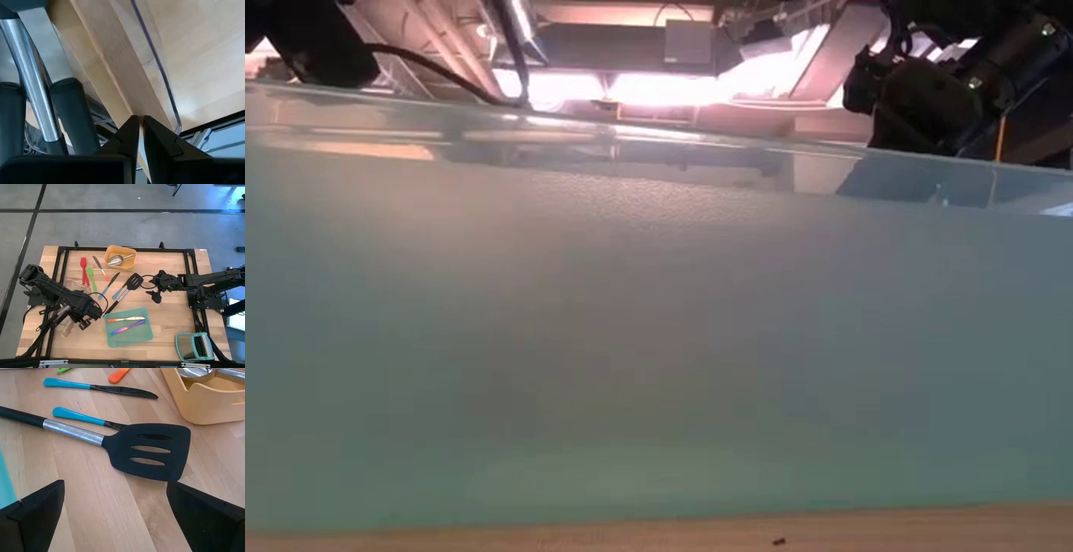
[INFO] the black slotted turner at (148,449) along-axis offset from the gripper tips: 0.14m
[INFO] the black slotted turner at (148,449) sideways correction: right 0.06m
